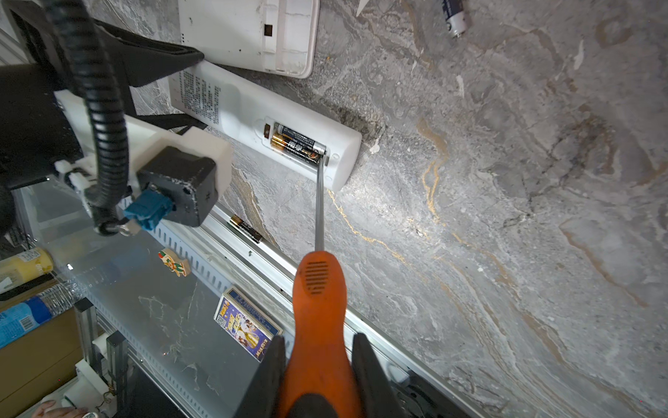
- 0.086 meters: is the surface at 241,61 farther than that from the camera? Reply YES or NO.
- YES
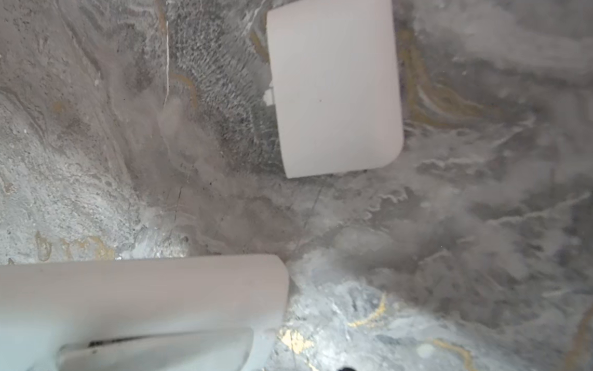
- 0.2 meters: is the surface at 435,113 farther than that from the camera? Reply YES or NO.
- NO
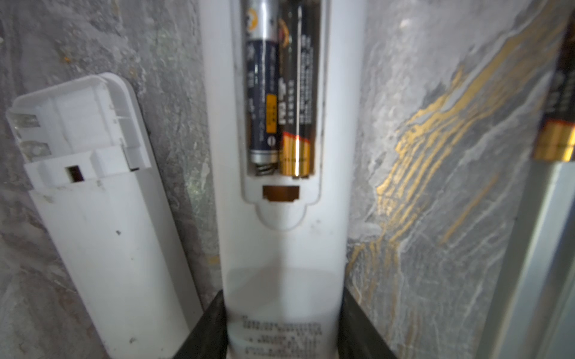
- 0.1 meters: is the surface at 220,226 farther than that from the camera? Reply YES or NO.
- NO
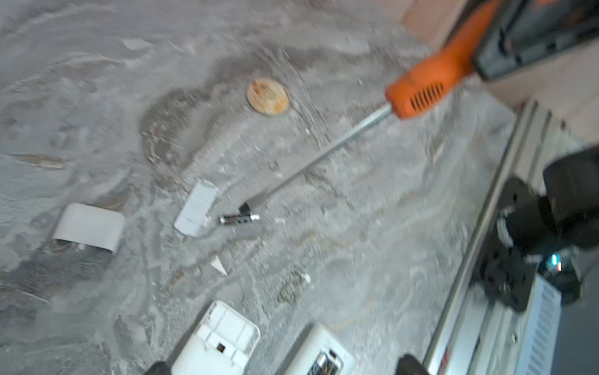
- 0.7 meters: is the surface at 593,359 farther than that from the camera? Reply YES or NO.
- NO
